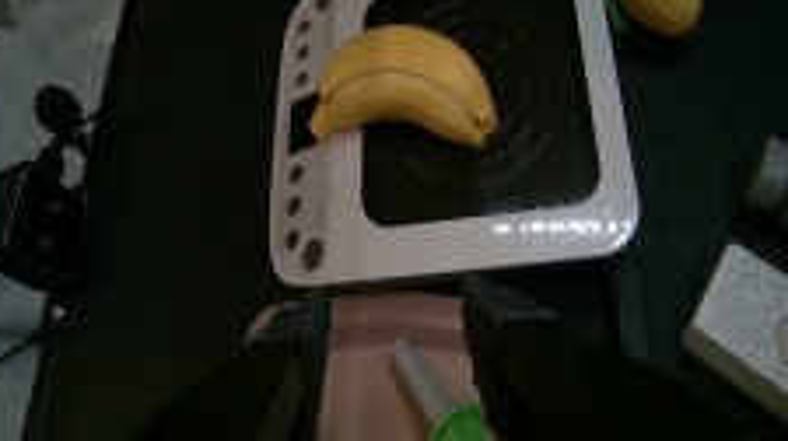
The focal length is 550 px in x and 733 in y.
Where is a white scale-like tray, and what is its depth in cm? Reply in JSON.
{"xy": [323, 232], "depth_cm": 28.2}
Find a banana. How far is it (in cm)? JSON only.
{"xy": [394, 71], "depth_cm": 27.8}
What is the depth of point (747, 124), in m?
0.297
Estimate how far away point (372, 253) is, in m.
0.271
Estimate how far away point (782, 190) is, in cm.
25.6
